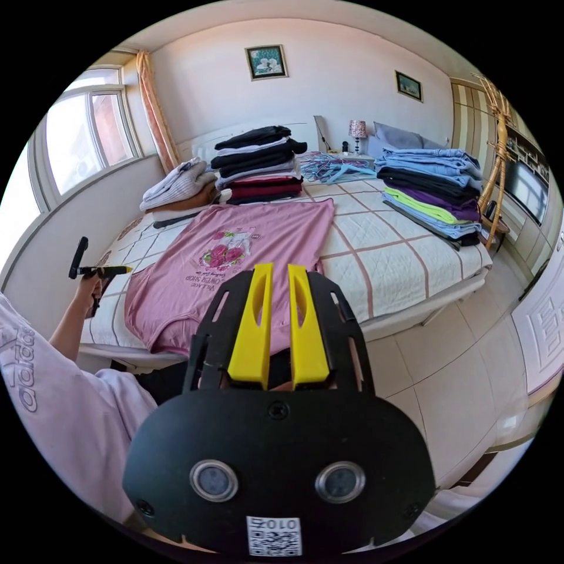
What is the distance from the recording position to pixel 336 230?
466 mm

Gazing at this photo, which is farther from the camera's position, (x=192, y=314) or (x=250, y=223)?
(x=250, y=223)

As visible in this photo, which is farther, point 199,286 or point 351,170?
point 351,170

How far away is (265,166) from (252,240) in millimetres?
331

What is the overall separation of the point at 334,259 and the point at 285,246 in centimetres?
13.1

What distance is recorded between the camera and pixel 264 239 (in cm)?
46.2

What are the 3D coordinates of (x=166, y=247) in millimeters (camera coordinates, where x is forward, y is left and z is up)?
(565, 458, 165)

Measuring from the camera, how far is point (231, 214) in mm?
609

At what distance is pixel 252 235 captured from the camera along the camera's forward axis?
1.589ft

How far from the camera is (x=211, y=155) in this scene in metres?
1.66

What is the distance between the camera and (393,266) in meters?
0.36

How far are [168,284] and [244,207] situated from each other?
429 millimetres

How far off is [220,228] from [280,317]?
40.5 cm

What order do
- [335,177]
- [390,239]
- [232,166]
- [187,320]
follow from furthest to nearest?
[335,177] → [232,166] → [390,239] → [187,320]

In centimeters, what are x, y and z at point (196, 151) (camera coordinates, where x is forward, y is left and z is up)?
(156.9, 110.0, 178.5)

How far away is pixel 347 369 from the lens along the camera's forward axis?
0.06m

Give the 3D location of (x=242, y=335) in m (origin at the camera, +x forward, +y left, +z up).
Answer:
(0.074, 0.017, -0.022)

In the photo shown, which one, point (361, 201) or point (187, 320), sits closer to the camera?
point (187, 320)

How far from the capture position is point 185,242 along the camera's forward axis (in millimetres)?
523

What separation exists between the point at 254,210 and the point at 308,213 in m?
0.21

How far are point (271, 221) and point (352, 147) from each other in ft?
7.75

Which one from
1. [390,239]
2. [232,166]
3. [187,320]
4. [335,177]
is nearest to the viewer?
[187,320]

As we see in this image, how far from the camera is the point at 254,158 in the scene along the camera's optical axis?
511 mm
